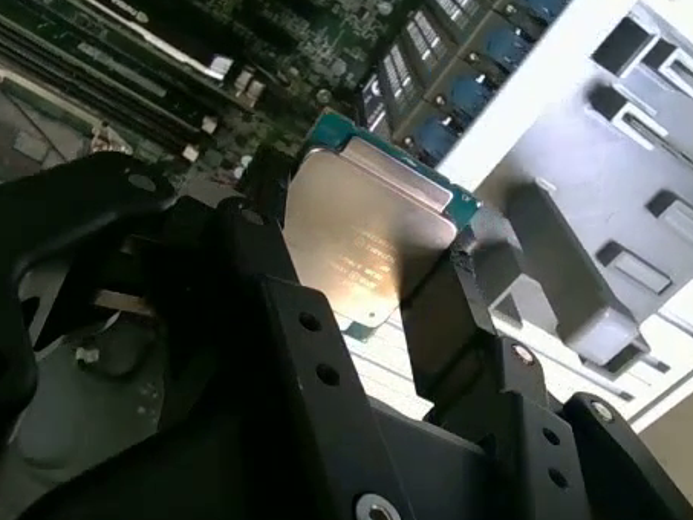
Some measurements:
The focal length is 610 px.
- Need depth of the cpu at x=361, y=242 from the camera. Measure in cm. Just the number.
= 14.5
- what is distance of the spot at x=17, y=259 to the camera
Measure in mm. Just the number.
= 76
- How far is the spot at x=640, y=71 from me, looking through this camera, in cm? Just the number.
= 35.7
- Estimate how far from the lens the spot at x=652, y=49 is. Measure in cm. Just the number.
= 33.7
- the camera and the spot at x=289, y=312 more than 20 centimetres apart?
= Nope
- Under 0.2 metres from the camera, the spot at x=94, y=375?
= Nope
